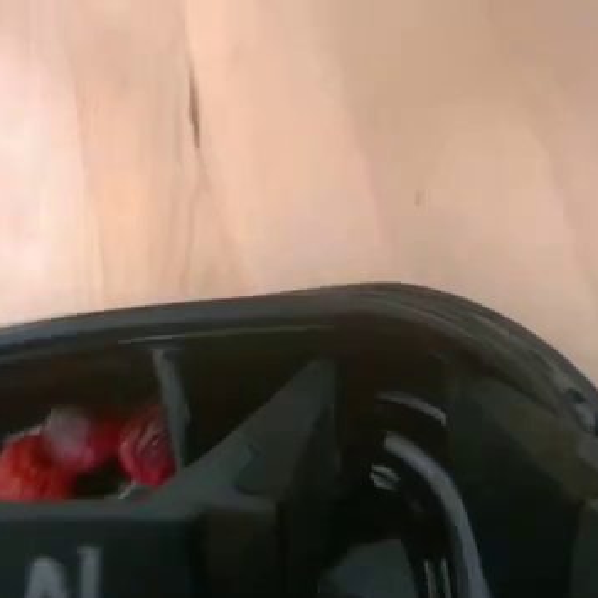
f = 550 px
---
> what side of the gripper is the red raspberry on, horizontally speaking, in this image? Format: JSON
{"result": "left"}
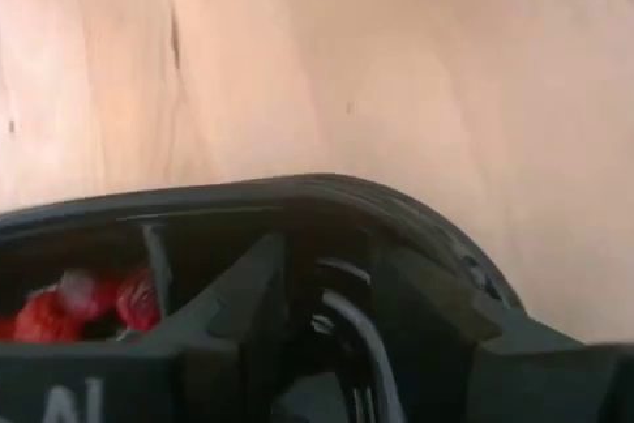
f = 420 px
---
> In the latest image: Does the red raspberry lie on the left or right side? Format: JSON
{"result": "left"}
